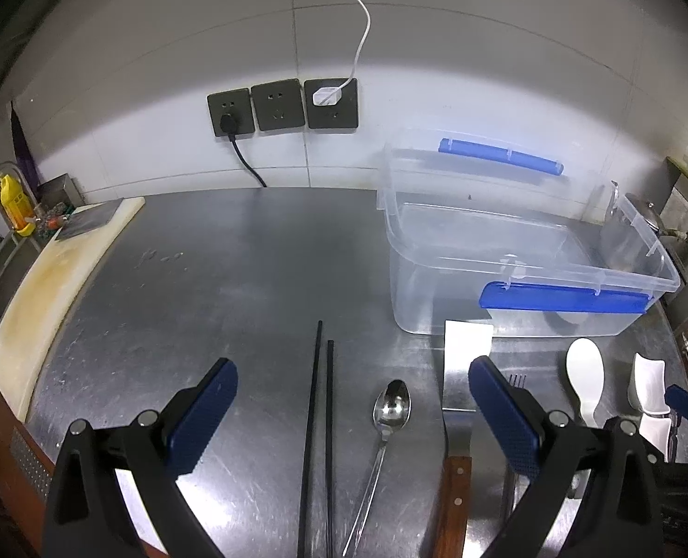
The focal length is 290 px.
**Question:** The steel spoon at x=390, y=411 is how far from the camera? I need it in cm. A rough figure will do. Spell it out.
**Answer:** Twenty-six centimetres

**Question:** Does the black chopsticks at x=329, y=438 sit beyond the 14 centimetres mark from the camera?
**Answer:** Yep

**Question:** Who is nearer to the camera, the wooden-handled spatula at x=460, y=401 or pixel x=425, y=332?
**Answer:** The wooden-handled spatula at x=460, y=401

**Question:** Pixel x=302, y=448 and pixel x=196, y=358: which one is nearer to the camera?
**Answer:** Pixel x=302, y=448

